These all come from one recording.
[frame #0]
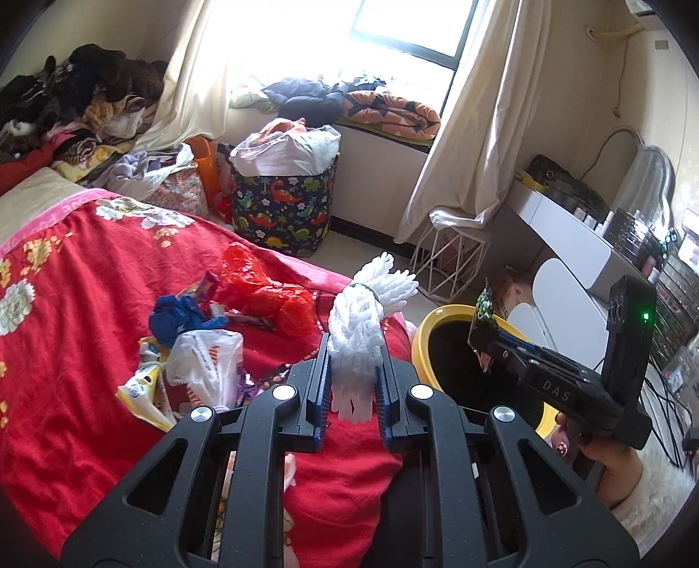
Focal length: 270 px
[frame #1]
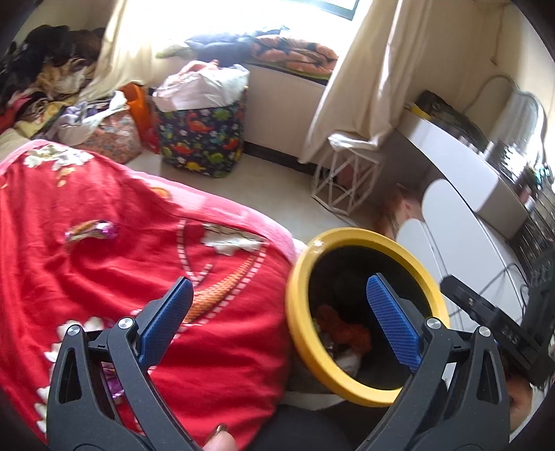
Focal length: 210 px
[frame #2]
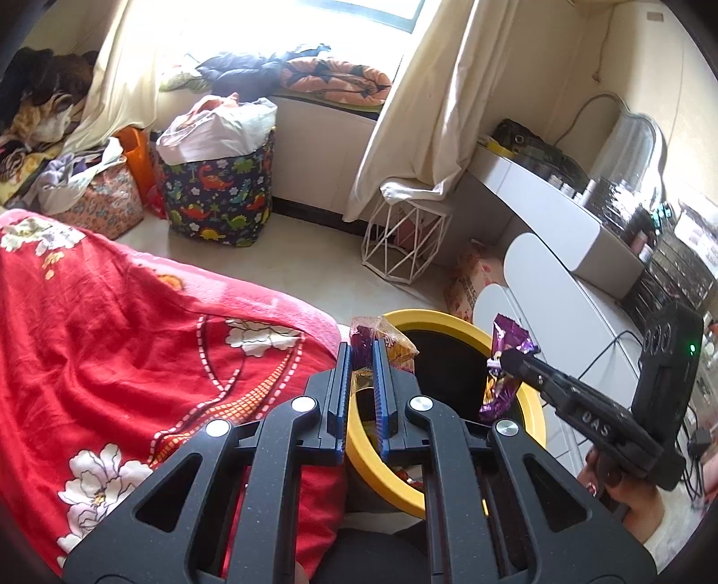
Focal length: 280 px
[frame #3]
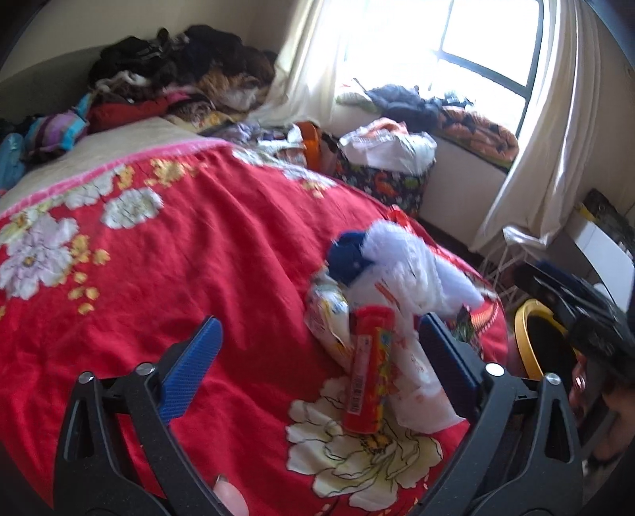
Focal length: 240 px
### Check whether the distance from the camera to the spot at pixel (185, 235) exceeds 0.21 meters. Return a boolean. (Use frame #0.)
true

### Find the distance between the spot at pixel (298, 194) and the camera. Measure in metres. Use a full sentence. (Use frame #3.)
Looking through the camera, the spot at pixel (298, 194) is about 0.407 meters away.

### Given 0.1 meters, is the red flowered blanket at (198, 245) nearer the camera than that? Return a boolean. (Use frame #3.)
false

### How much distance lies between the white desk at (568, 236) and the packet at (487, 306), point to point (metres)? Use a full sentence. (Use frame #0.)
The white desk at (568, 236) and the packet at (487, 306) are 0.754 meters apart.

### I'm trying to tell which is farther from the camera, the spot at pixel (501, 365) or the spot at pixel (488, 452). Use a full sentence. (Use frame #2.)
Of the two, the spot at pixel (501, 365) and the spot at pixel (488, 452), the farther is the spot at pixel (501, 365).

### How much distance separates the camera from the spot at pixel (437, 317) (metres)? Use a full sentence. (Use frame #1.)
Looking through the camera, the spot at pixel (437, 317) is about 0.239 meters away.

